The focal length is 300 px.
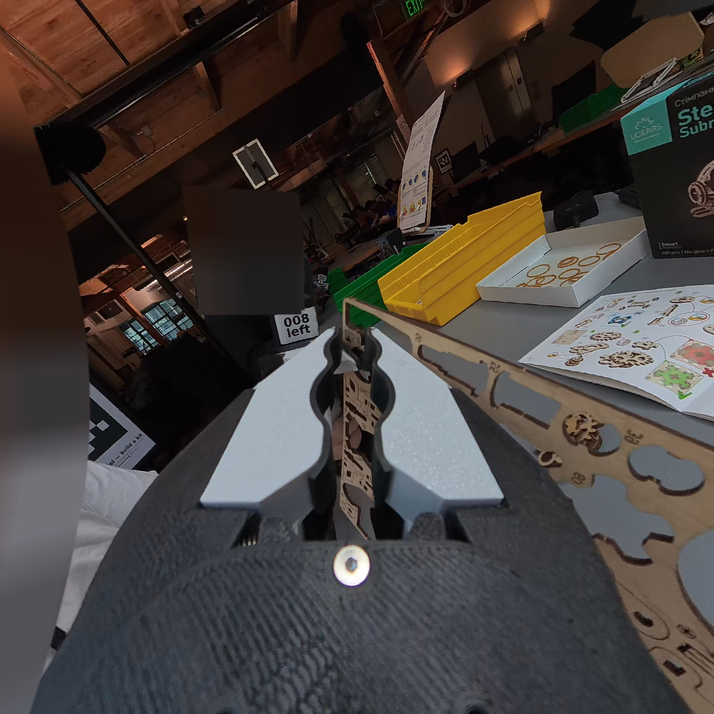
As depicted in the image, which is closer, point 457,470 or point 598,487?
point 457,470

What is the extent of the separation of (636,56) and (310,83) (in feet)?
13.87

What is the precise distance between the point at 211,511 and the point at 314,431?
0.095ft

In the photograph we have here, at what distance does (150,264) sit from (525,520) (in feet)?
6.05

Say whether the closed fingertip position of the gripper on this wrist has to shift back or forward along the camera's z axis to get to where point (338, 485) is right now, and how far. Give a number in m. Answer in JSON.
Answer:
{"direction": "forward", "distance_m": 0.132}

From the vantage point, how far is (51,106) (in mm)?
2882

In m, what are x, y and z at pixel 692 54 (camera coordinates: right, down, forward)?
(1.540, -1.388, 1.376)

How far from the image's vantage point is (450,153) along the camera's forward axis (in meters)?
4.94

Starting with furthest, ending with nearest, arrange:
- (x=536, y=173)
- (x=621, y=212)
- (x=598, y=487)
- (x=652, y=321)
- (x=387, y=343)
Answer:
1. (x=536, y=173)
2. (x=621, y=212)
3. (x=652, y=321)
4. (x=598, y=487)
5. (x=387, y=343)

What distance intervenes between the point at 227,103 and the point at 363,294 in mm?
4951

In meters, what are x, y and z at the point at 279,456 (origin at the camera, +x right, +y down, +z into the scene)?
(-0.019, 0.024, 0.073)

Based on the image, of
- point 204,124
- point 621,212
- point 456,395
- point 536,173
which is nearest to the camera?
point 456,395

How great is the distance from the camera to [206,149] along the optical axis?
167.97 inches

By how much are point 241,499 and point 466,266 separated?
1.798 ft

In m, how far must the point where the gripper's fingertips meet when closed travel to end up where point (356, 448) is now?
0.07

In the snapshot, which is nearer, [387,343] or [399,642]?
[399,642]

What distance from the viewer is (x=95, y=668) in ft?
0.13

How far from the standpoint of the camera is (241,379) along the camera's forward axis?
137.3cm

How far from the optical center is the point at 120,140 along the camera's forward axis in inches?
136.28

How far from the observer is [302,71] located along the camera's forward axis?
162.36 inches

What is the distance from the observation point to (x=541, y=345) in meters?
0.36

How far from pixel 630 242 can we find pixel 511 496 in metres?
0.47

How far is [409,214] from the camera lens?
1.30 m

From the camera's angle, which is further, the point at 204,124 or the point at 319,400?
the point at 204,124

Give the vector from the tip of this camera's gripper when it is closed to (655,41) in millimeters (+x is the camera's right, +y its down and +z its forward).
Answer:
(1379, -1443, 1227)

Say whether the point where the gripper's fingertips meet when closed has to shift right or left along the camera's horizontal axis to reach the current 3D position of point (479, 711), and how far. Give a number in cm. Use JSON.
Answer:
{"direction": "right", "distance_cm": 1.7}

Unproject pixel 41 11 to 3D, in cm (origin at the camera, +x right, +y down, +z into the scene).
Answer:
(-239.4, -261.7, 227.0)
